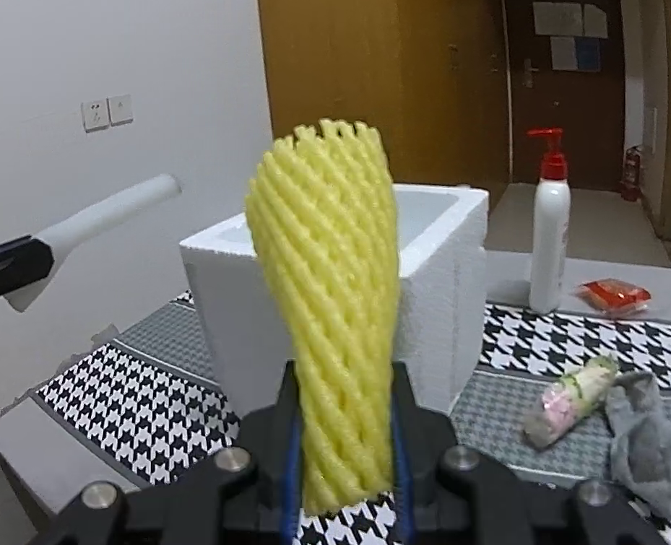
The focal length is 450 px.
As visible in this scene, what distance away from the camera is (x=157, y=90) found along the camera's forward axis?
124.3 cm

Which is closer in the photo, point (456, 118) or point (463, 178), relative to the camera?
point (456, 118)

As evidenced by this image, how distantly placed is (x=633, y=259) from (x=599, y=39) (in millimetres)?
2053

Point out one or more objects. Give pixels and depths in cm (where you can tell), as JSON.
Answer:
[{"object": "yellow foam net", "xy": [325, 287]}, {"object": "pump bottle", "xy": [550, 231], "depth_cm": 41.8}, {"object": "sock", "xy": [643, 439], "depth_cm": 22.5}, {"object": "table", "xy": [669, 287], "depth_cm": 46.0}]

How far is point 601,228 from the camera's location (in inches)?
103.44

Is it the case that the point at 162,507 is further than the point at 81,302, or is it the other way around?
the point at 81,302

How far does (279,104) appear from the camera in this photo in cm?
170.6

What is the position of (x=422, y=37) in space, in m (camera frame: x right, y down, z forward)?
(0.338, -0.924, 1.543)

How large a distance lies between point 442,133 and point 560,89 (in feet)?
7.159

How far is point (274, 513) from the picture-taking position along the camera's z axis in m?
0.069

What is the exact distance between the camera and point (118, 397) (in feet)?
1.309

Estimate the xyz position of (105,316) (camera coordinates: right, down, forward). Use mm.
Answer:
(-700, 137, 1213)

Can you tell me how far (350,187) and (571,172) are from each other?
4.039 metres

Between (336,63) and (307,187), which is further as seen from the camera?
(336,63)

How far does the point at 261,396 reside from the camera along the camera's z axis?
1.045 ft

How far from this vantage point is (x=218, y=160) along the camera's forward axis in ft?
5.035

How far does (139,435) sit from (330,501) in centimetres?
32.4

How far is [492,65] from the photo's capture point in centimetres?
279.4
